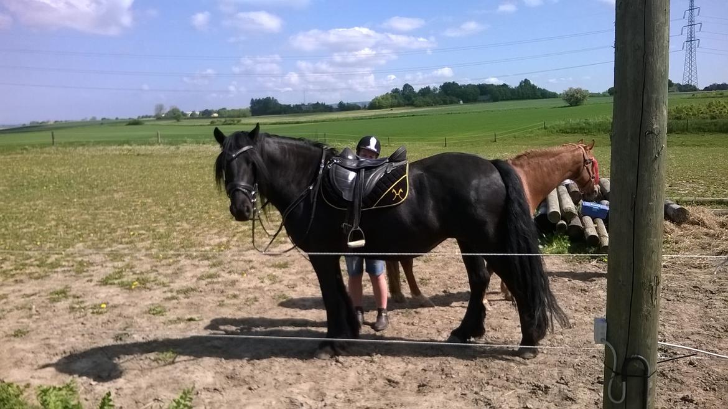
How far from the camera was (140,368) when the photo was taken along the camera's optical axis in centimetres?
458

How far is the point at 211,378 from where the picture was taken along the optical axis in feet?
14.1

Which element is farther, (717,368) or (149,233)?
(149,233)

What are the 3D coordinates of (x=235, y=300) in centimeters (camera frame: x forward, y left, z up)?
(641, 155, -117)

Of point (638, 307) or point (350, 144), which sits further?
point (350, 144)

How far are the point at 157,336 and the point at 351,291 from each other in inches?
79.4

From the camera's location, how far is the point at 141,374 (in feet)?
14.6

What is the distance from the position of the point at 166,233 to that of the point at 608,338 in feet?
29.4

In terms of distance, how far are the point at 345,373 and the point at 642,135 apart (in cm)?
301

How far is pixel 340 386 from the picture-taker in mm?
4160

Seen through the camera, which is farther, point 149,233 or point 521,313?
point 149,233

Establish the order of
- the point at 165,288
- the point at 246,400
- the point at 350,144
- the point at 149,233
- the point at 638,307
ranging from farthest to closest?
the point at 350,144 > the point at 149,233 > the point at 165,288 > the point at 246,400 > the point at 638,307

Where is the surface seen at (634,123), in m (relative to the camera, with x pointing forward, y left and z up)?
(2.40, -1.23, 0.37)

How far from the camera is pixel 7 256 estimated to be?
28.0ft

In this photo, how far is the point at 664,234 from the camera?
26.5 feet

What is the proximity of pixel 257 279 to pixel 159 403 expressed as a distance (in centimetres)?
327

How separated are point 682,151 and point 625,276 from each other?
26.9 meters

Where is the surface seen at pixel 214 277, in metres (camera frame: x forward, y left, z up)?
(7.31, 2.06, -1.00)

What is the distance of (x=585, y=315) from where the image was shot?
5.43 metres

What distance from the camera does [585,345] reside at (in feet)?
15.4

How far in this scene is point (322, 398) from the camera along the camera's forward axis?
3953mm

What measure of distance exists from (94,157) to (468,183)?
96.4 feet

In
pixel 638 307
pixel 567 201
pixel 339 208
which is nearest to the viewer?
pixel 638 307
